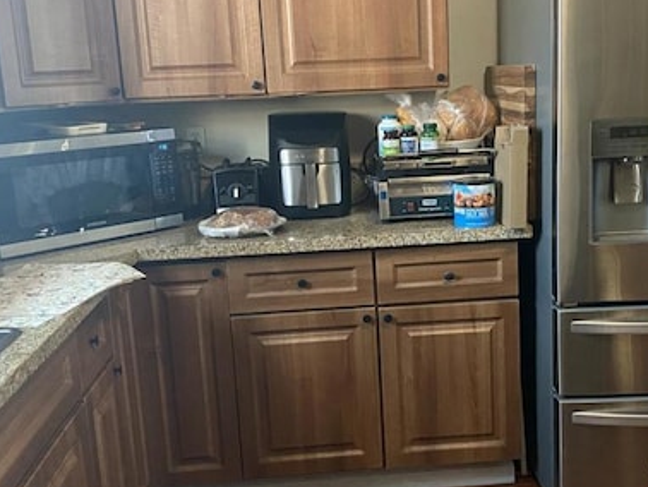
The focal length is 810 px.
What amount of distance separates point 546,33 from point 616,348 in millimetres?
932

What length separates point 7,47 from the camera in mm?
2345

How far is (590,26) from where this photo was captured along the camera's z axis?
7.00ft

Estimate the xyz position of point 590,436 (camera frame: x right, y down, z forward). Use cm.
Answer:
(80, 58, 238)

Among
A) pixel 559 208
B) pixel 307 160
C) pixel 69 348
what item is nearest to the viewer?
pixel 69 348

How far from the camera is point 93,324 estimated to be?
6.84ft

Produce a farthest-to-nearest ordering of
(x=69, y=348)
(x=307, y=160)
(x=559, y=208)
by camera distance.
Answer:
(x=307, y=160) > (x=559, y=208) > (x=69, y=348)

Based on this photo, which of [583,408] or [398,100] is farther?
[398,100]

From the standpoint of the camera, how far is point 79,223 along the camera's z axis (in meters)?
2.52

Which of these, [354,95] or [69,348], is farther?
[354,95]

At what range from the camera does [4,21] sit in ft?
7.64

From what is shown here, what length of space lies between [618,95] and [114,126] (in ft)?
5.08

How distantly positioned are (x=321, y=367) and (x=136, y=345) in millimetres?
560

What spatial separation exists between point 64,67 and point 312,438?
53.5 inches

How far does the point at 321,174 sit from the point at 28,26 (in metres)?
0.97

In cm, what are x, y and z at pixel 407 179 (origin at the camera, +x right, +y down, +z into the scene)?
(27, -21, 260)

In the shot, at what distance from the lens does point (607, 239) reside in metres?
2.30

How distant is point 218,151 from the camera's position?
9.94ft

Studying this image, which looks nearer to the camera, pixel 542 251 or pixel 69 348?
pixel 69 348

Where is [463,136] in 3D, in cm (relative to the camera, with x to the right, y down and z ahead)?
(46, -35, 265)

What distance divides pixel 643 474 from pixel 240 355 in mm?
1280

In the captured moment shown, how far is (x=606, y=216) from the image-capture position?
2335 mm

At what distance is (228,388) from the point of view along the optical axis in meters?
2.57
